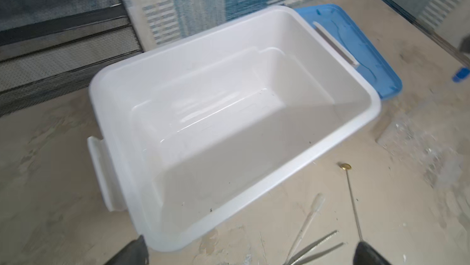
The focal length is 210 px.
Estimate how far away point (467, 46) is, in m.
0.227
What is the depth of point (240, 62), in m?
0.393
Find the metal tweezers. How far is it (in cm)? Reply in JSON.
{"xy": [296, 261], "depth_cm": 34.5}
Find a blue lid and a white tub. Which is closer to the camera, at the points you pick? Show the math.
Blue lid: pixel (328, 15), depth: about 63.3 cm
White tub: pixel (223, 109), depth: about 46.1 cm
Compare the depths: 46.1 < 63.3
Answer: white tub
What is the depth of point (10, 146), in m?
0.397
